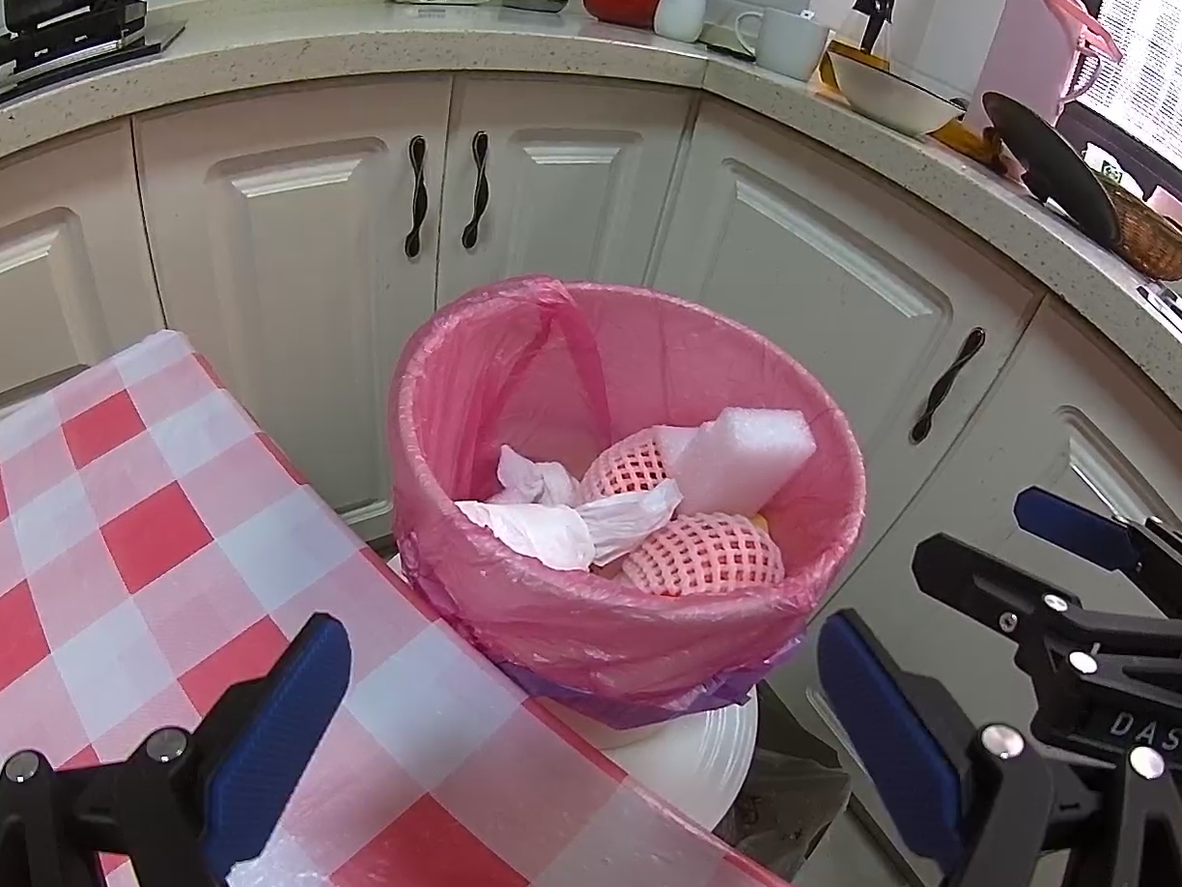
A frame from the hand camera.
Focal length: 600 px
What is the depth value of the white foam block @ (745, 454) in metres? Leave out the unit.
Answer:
0.29
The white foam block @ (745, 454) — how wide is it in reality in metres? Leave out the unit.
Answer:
0.07
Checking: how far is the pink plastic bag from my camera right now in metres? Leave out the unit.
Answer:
0.39
